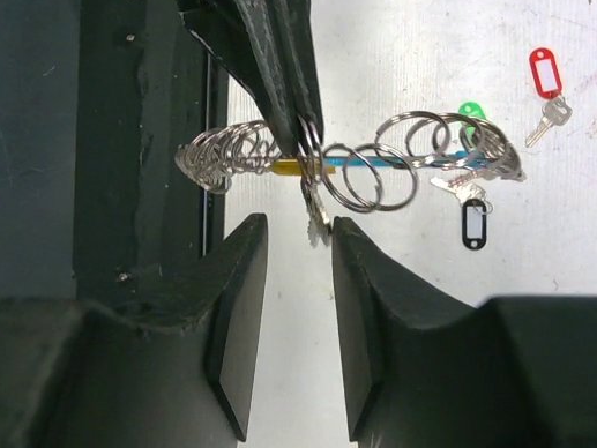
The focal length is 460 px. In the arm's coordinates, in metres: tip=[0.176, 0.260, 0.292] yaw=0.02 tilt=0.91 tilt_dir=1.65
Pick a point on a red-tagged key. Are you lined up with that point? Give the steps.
Red-tagged key: at (543, 61)
Spot straight below the gripper: (329, 201)
Error right in the image ≈ 0.203 m
Error up in the image ≈ 0.131 m
Image right, in the arm's axes = (cos(yaw), sin(yaw)) = (cos(0.02), sin(0.02)) = (1.000, 0.020)
Image up, in the arm's axes = (-sin(yaw), cos(yaw)) = (-0.020, 1.000)
Move = error right × image right + error up × image up = 0.203 × (1.000, 0.020) + 0.131 × (-0.020, 1.000) = (0.200, 0.135) m
New position = tip + move = (0.176, 0.260) + (0.200, 0.135) = (0.376, 0.395) m
Length of the move = √(0.200² + 0.135²) = 0.241 m
Lined up (within 0.02 m)? 0.241 ≥ 0.02, so no
